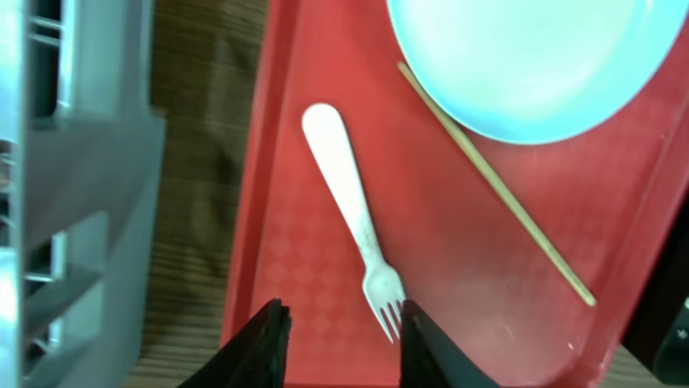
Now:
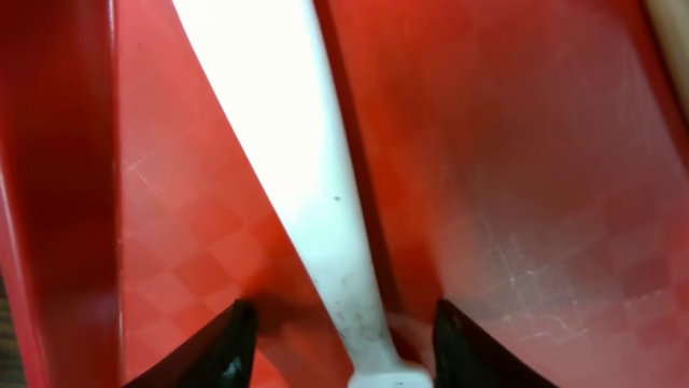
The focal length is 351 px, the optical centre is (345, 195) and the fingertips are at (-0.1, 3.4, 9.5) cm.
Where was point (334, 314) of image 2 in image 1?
[355, 236]
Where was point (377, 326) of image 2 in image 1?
[374, 241]
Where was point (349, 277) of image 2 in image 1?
[362, 219]
